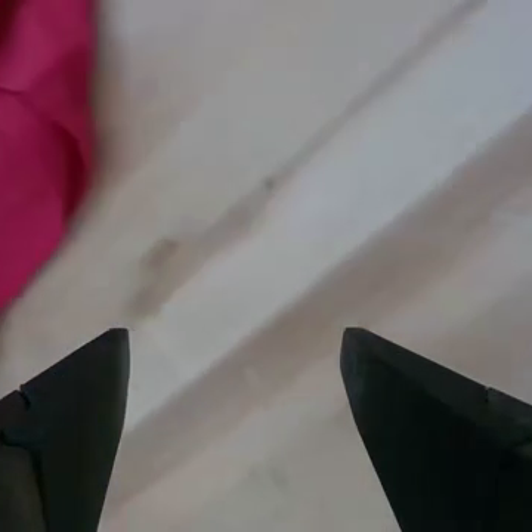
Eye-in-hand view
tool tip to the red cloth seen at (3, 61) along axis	6 in.
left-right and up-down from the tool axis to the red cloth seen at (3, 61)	Left by 4 in, up by 3 in.
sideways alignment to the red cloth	Left by 4 in.
